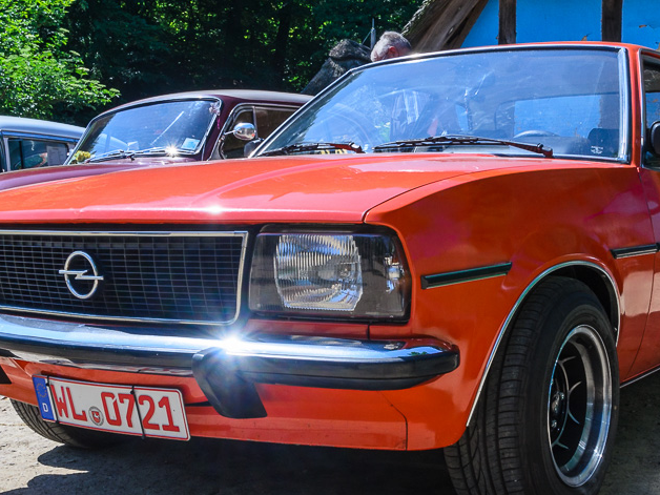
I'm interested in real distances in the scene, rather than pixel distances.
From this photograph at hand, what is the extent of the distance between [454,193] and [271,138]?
5.20 feet

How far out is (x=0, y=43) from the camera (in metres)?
9.28

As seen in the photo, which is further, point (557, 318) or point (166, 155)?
point (166, 155)

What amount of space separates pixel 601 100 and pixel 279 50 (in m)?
24.2

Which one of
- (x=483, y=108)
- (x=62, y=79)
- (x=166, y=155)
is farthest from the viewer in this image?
(x=62, y=79)

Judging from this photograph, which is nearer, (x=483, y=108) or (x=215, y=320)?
(x=215, y=320)

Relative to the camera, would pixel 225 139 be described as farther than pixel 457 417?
Yes

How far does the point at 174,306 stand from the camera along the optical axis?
2317mm

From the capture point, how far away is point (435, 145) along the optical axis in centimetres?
296

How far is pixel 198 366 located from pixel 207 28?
83.0ft

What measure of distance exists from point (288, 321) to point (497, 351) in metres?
0.55

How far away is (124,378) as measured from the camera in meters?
2.33

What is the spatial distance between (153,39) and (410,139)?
65.0 ft

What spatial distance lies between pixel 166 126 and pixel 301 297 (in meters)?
3.82

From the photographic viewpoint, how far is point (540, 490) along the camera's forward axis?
7.55 ft

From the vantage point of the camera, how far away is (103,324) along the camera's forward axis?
2.43 meters

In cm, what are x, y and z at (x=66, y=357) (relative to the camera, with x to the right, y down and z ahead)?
(-69, 29, 238)

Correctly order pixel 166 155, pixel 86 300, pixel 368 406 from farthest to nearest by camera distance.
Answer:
1. pixel 166 155
2. pixel 86 300
3. pixel 368 406

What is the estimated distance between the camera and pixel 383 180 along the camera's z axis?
7.48 feet

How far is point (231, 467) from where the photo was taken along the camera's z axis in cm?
317

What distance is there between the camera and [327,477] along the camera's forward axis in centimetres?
302

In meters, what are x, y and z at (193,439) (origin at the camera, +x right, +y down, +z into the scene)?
(-0.54, 0.77, 3.56)

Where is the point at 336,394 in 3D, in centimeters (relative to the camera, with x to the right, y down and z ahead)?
(2, 34, 206)
